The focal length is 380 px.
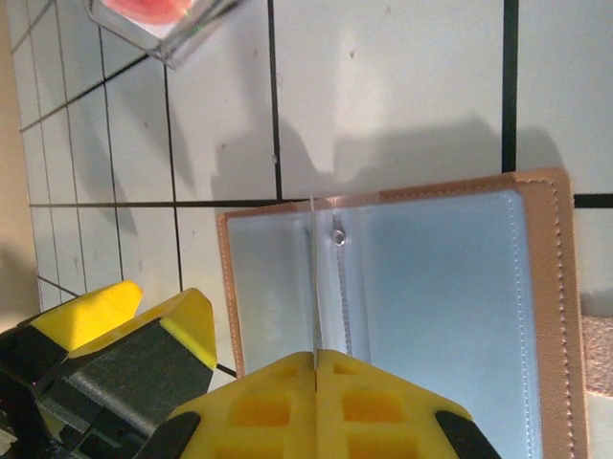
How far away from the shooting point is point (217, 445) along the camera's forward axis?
57 millimetres

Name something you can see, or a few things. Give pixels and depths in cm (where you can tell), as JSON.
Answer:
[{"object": "card holder", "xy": [436, 316], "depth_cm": 12.4}, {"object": "thin leaf", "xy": [314, 286]}, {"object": "clear box", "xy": [158, 20]}]

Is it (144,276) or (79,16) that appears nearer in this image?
(144,276)

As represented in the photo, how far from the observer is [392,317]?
0.444ft

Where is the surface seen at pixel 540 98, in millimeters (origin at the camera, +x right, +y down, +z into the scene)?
(65, -38, 104)

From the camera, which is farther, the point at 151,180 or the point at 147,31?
the point at 151,180

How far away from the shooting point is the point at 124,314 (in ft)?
0.845

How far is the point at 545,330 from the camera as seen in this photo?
0.344 ft

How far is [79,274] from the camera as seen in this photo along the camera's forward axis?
401 millimetres

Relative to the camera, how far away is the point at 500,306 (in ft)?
0.364

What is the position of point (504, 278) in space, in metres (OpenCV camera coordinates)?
(0.058, 0.013, 0.110)

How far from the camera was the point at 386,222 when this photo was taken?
13.5 cm

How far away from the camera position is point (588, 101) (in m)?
0.097

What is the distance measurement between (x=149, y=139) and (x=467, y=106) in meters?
0.217

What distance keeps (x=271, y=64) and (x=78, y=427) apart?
166 mm

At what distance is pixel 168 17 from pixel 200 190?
0.095 m

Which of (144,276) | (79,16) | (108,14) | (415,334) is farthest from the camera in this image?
(79,16)

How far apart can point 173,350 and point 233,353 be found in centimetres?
6.8
